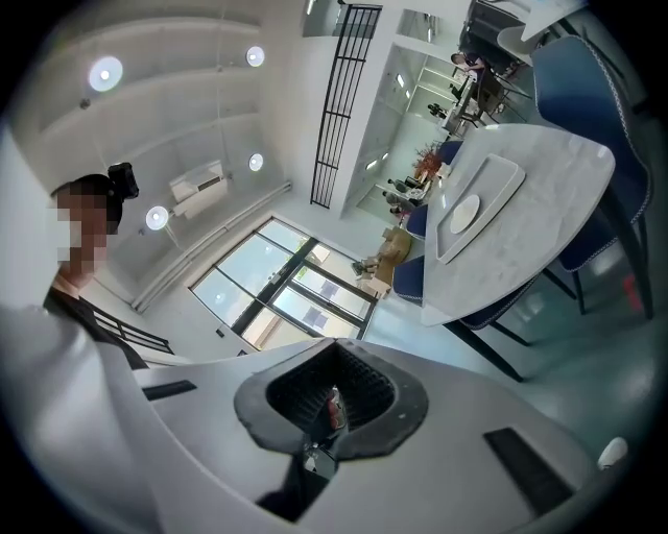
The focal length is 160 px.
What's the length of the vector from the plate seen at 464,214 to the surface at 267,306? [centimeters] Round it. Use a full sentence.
Measured point to point, the plate seen at 464,214 and the surface at 267,306 are 403 cm apart.
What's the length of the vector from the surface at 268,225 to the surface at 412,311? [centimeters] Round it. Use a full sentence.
Measured point to point, the surface at 268,225 and the surface at 412,311 are 480 cm apart.
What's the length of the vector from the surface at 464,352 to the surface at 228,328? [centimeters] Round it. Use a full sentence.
Measured point to point, the surface at 464,352 and the surface at 228,328 are 439 cm apart.
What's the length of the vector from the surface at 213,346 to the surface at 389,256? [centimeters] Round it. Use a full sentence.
Measured point to point, the surface at 213,346 and the surface at 389,256 are 473 cm apart.
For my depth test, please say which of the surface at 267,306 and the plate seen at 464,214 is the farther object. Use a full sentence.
From the camera's viewpoint, the farther of the surface at 267,306 and the plate seen at 464,214 is the surface at 267,306.
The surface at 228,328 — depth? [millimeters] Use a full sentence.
The depth of the surface at 228,328 is 3058 mm.
